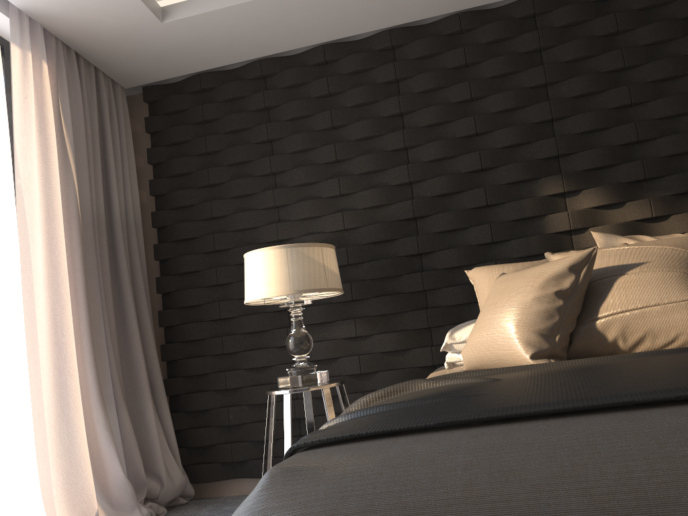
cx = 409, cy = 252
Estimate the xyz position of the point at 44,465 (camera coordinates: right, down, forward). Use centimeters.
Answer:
(-157, 92, 255)

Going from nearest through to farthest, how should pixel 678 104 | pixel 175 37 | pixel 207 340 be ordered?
pixel 678 104 < pixel 175 37 < pixel 207 340

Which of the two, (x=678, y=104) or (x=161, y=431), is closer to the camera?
(x=678, y=104)

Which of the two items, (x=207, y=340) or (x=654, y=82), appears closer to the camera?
(x=654, y=82)

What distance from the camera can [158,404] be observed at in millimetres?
3323

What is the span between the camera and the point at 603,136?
10.1 ft

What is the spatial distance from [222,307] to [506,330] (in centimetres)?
200

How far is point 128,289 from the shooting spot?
323 cm

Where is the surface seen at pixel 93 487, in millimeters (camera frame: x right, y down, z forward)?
(-1434, 1067, 2680)

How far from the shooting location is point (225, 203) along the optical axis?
3475mm

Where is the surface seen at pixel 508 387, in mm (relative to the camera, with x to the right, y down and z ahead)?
(234, 319, 1396)

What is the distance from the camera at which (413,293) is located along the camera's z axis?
3191mm

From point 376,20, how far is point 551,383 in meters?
2.53

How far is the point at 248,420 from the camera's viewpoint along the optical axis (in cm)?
331

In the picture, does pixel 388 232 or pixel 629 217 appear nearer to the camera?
pixel 629 217

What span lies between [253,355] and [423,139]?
1.54 m

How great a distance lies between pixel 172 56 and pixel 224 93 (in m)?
0.34

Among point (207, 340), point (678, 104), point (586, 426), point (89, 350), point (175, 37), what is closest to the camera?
point (586, 426)

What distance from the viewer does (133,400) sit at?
3.14 m

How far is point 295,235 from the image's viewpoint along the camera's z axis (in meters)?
3.36

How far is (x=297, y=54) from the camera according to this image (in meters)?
3.50

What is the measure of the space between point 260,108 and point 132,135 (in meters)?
0.92

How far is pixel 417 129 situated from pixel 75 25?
5.90ft
